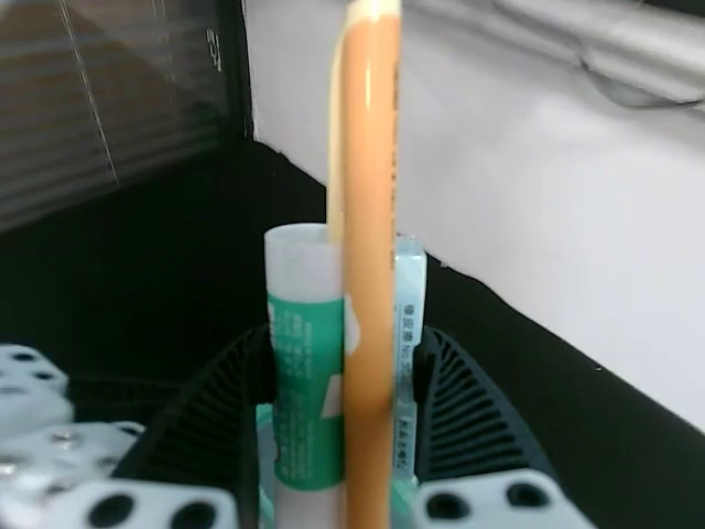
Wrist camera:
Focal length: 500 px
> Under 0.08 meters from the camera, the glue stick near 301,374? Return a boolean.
False
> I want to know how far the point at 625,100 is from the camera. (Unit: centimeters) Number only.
35.7
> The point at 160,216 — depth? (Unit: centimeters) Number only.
62.5
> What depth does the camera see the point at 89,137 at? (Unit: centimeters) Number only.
59.4
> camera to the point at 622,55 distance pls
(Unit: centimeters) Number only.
33.7
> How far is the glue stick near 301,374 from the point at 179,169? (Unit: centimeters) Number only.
65.3
